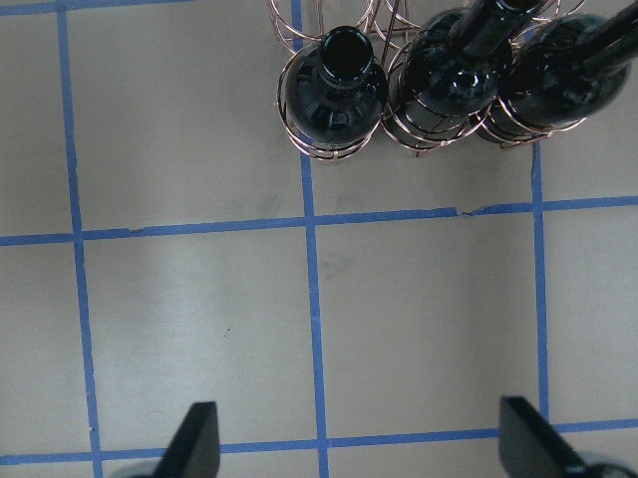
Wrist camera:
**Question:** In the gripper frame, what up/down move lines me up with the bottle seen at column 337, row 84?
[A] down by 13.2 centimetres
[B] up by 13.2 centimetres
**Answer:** B

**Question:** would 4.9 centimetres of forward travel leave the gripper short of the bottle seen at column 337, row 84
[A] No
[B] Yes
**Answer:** B

